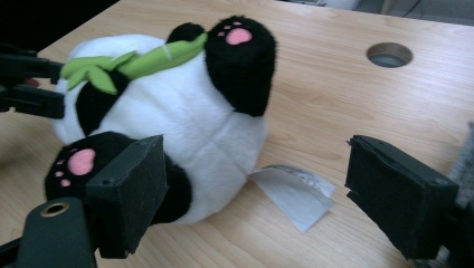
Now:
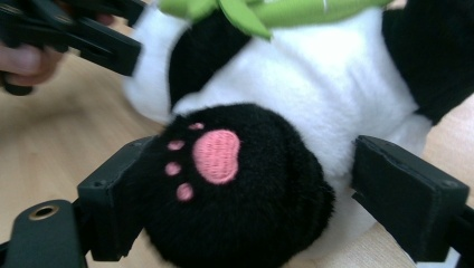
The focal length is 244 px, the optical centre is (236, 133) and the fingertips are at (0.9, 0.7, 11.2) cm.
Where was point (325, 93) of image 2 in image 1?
[166, 113]
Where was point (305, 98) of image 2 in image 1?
[154, 119]
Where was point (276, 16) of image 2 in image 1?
[138, 71]
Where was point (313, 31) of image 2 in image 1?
[164, 74]
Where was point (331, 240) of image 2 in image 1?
[206, 203]
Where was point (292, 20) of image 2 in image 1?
[149, 71]
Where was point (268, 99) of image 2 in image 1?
[133, 124]
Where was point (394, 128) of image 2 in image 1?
[221, 124]
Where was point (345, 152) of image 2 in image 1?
[186, 145]
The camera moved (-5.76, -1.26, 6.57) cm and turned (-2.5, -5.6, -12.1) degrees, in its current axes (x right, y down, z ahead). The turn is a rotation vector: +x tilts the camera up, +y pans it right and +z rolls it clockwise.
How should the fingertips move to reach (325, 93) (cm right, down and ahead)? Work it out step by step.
Match in image 1: (166, 113)
Lens distortion: small
Corrected for the turn = (166, 113) rotated by (2.5, 5.6, 12.1) degrees = (197, 91)
Parallax in x = 197 - 325 = -128 px
Pixels from centre = 197 - 236 = -39 px
Depth = (focal length * move right - pixels from centre * move ahead) / parallax = (244 * (-5.76) - (-39) * 6.57) / (-128) = (-1405.44 - (-256.23)) / (-128) = -1149.21 / (-128) = 9.0 cm
Right of the camera = (x - centre x) * depth / focal length = (325 - 236) * 9.0 / 244 = 3.3 cm
Down from the camera = (y - centre y) * depth / focal length = (93 - 133) * 9.0 / 244 = -1.5 cm
Offset = (right, down, depth) - fingertips = (3.3, -1.5, 9.0) - (0.9, 0.7, 11.2) = (2.4, -2.2, -2.2) cm
Between the fingers? no
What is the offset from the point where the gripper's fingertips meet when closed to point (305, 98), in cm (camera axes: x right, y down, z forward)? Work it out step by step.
Match in image 1: (154, 119)
Lens distortion: small
Corrected for the turn = (154, 119) rotated by (2.5, 5.6, 12.1) degrees = (185, 95)
Parallax in x = 185 - 305 = -120 px
Pixels from centre = 185 - 236 = -51 px
Depth = (focal length * move right - pixels from centre * move ahead) / parallax = (244 * (-5.76) - (-51) * 6.57) / (-120) = (-1405.44 - (-335.07)) / (-120) = -1070.37 / (-120) = 8.9 cm
Right of the camera = (x - centre x) * depth / focal length = (305 - 236) * 8.9 / 244 = 2.5 cm
Down from the camera = (y - centre y) * depth / focal length = (98 - 133) * 8.9 / 244 = -1.3 cm
Offset = (right, down, depth) - fingertips = (2.5, -1.3, 8.9) - (0.9, 0.7, 11.2) = (1.6, -2.0, -2.3) cm
Between the fingers? no
